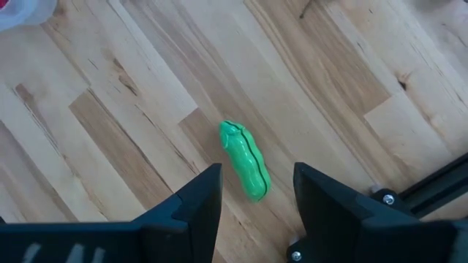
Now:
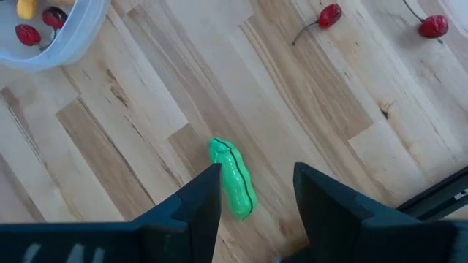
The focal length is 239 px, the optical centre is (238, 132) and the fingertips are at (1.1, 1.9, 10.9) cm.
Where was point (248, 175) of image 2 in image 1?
[261, 156]
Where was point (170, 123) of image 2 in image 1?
[179, 109]
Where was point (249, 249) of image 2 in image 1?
[266, 230]
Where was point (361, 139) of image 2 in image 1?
[377, 113]
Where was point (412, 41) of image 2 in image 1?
[432, 2]
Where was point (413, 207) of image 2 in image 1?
[435, 181]
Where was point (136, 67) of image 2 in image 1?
[142, 54]
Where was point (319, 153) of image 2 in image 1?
[332, 129]
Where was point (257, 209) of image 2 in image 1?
[272, 189]
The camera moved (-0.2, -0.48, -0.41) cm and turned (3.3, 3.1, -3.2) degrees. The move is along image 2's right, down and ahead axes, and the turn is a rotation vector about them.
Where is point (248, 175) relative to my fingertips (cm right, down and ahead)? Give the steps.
In image 1: (261, 156)
Lens distortion: small
Without the rotation = (261, 156) rotated by (-3.3, -3.1, 3.2) degrees = (246, 171)
Shift in y = 171 − 175 = -4 px, too small to triangulate
Depth by eye ≈ 25.3 cm
Right of the camera = (x − centre x) × depth / focal length = (248 − 238) × 25.3 / 239 = 1.1 cm
Down from the camera = (y − centre y) × depth / focal length = (175 − 132) × 25.3 / 239 = 4.6 cm
From the fingertips = (right, down, depth) − fingertips = (1.1, 4.6, 25.3) − (1.1, 1.9, 10.9) = (0.0, 2.7, 14.4) cm
Between the fingers? no
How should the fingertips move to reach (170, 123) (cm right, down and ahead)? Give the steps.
In image 1: (179, 109)
Lens distortion: small
Without the rotation = (179, 109) rotated by (-3.3, -3.1, 3.2) degrees = (166, 119)
Shift in x = 166 − 170 = -4 px, too small to triangulate
Depth by eye ≈ 27.6 cm
Right of the camera = (x − centre x) × depth / focal length = (170 − 238) × 27.6 / 239 = -7.9 cm
Down from the camera = (y − centre y) × depth / focal length = (123 − 132) × 27.6 / 239 = -1.0 cm
From the fingertips = (right, down, depth) − fingertips = (-7.9, -1.0, 27.6) − (1.1, 1.9, 10.9) = (-9.0, -2.9, 16.7) cm
Between the fingers? no
